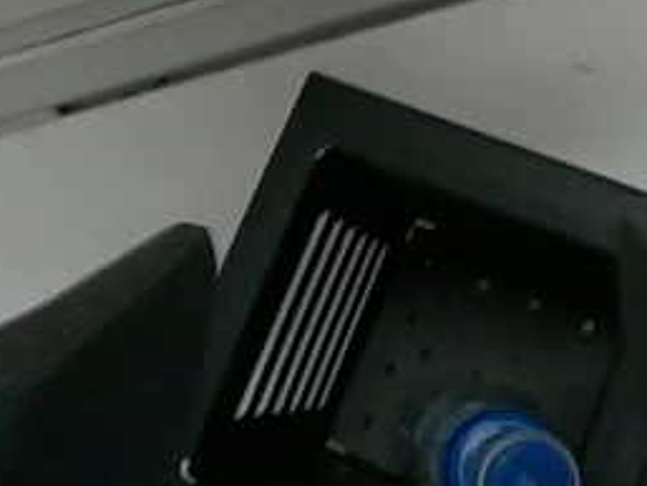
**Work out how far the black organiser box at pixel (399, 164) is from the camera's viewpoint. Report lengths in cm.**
Looks like 21.3cm.

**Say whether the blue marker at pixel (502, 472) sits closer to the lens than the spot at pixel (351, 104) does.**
yes

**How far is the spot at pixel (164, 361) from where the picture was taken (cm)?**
It's about 13.0cm away.

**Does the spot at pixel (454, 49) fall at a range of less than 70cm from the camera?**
yes

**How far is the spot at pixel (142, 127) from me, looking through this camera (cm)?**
It's about 37.8cm away.

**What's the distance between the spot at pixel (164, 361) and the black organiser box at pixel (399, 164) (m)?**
Looks like 0.096m.

